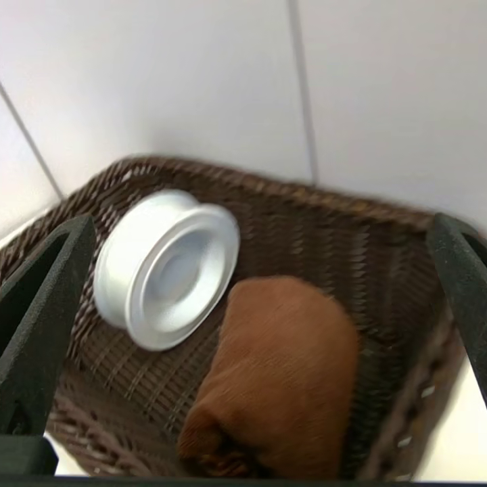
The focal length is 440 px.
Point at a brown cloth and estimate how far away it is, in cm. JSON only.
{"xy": [270, 410], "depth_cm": 20.5}
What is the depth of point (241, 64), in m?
0.265
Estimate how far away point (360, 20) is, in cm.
20.5
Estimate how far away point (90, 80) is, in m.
0.385
